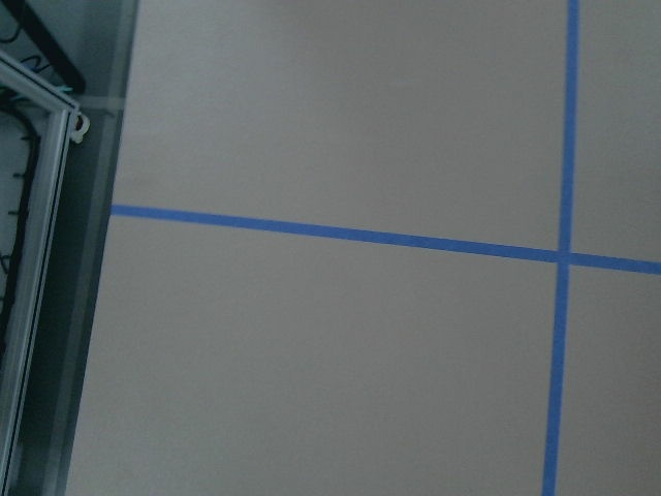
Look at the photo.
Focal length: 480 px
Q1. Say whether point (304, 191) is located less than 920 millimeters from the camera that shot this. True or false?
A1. true

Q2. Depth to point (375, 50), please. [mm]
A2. 423 millimeters

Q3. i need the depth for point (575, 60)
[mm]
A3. 408 millimeters

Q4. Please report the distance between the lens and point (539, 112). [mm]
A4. 406 millimeters

